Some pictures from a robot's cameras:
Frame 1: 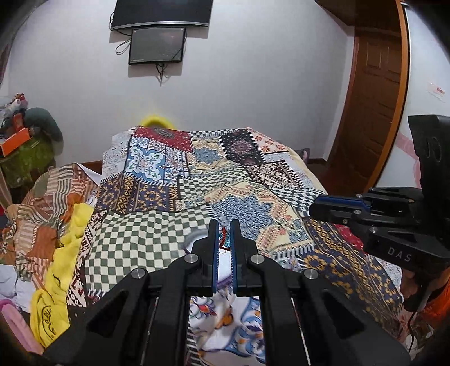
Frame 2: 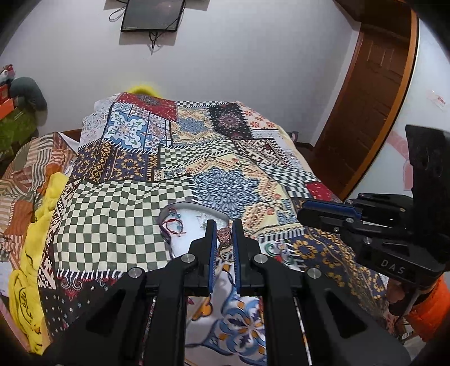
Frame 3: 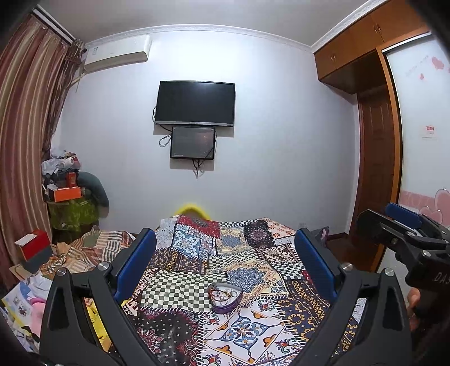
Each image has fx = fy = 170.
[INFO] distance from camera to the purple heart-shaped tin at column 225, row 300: 38.8 centimeters
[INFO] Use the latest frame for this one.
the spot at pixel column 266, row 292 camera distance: 40.4 centimeters
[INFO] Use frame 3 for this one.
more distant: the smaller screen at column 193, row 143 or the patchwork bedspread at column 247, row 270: the smaller screen
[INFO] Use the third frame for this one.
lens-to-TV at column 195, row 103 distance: 145.1 centimeters
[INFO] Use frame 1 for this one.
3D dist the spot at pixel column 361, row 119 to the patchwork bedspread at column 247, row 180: 187.5 centimeters
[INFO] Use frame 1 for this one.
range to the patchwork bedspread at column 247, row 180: 46.8 centimeters
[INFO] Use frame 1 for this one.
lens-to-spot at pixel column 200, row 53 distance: 104.2 centimeters
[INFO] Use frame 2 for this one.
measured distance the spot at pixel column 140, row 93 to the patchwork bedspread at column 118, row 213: 119.5 centimeters
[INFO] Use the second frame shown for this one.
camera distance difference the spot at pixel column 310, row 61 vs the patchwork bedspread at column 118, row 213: 105.5 centimeters
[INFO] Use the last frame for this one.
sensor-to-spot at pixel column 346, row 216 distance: 194.3 centimeters
